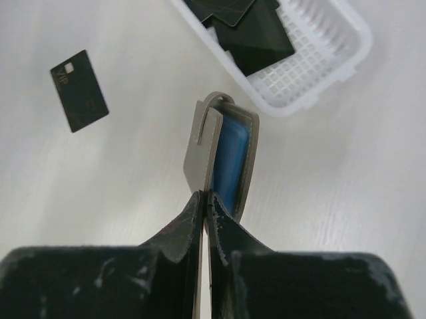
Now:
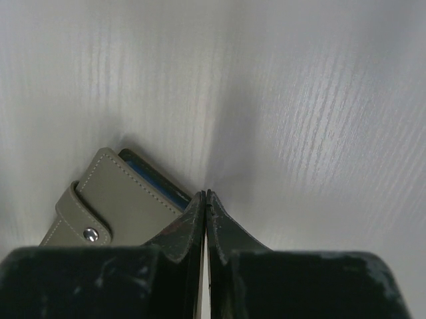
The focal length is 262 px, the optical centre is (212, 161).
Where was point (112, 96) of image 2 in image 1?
hidden
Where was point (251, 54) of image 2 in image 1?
[298, 159]
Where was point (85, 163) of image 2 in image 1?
hidden
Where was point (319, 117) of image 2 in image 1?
[334, 195]
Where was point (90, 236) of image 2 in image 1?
hidden
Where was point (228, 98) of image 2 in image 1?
[284, 180]
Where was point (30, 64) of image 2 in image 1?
[175, 149]
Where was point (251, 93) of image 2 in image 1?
[297, 179]
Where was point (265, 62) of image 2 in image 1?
[305, 164]
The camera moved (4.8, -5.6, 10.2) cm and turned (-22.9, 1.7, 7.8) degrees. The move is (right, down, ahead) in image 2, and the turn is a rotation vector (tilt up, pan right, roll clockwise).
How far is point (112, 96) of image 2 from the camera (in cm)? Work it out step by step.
In image 1: hidden, so can't triangulate
Estimated depth ≈ 14.5 cm
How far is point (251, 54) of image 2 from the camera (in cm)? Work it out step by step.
In image 1: (298, 159)
Lens distortion: small
Corrected for the turn = (298, 159) rotated by (22.9, -1.7, -7.8) degrees = (289, 36)
Parallax in x = 289 − 251 = 38 px
Pixels from centre = 289 − 212 = 77 px
Depth = (focal length × move right − pixels from centre × move ahead) / parallax = (262 × 4.8 − 77 × 10.2) / 38 = (1257.6 − 785.4) / 38 = 472.2 / 38 = 12.4 cm
